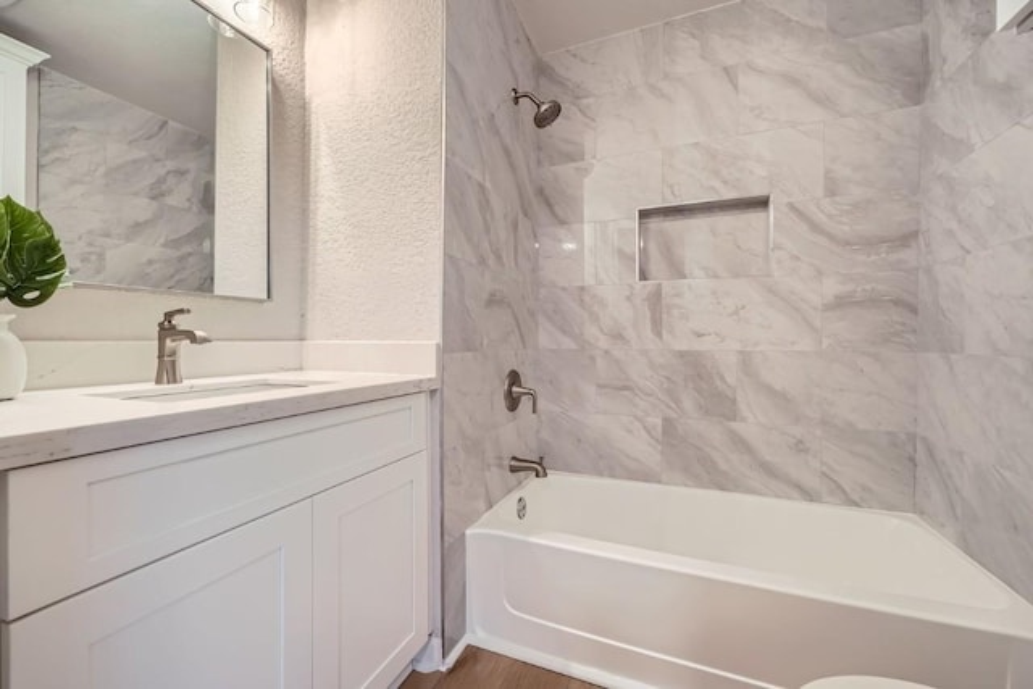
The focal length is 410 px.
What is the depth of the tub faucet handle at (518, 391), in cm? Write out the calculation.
Opposite edges: (514, 369), (514, 412)
Actual size ≈ 18.9 cm
Size in the image = 412 - 369 = 43 px
Distance = focal length * actual size / size in the image = 410 * 18.9 / 43 = 180.2 cm
